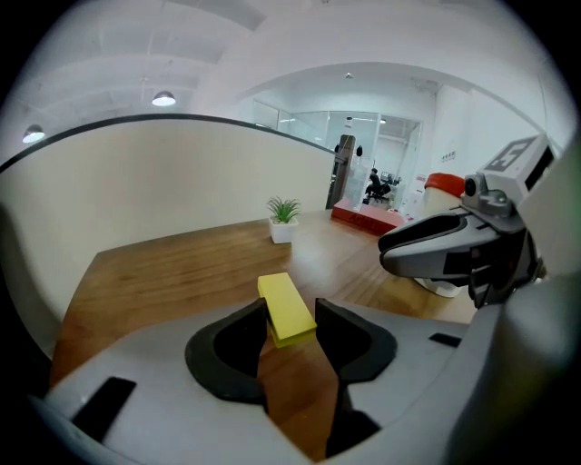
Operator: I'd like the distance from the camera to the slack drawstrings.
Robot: I can't tell, because I don't see any slack drawstrings.
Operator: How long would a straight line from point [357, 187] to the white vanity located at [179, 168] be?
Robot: This photo doesn't show any white vanity.
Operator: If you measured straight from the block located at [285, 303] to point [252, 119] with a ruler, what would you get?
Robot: 382.4 centimeters
